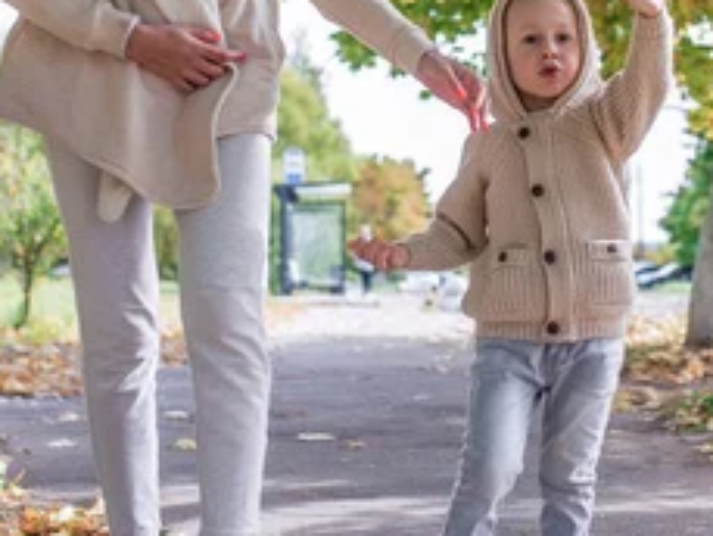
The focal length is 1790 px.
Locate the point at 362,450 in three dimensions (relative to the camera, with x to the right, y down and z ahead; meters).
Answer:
(0.04, 0.93, 9.35)

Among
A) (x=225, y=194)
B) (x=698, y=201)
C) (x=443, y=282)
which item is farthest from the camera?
(x=698, y=201)

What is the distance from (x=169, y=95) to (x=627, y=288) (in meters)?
1.21

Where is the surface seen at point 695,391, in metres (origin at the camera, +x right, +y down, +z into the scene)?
(2.33, 0.85, 12.24)

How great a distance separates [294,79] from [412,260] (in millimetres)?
76102

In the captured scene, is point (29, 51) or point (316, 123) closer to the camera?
point (29, 51)

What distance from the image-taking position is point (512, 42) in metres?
4.44

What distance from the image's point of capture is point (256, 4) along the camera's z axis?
13.9ft

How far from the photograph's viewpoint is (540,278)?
4338 mm

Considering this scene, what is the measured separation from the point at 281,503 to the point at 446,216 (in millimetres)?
2986

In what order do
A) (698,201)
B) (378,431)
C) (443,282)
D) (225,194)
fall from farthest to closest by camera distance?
(698,201), (443,282), (378,431), (225,194)

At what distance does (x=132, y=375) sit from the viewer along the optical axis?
4.22 meters

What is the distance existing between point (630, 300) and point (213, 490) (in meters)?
1.10

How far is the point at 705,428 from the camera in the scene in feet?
33.6

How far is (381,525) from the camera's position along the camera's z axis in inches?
261

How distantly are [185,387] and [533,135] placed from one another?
9.23 meters

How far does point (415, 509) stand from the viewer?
7052 millimetres

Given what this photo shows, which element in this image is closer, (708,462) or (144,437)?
(144,437)

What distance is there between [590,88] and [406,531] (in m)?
2.44

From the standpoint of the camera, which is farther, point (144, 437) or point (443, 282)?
point (443, 282)

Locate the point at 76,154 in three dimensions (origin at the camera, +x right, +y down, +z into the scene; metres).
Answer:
(-0.62, -0.26, 4.07)

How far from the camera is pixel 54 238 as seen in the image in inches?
851

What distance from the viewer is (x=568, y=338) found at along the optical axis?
4.33 m
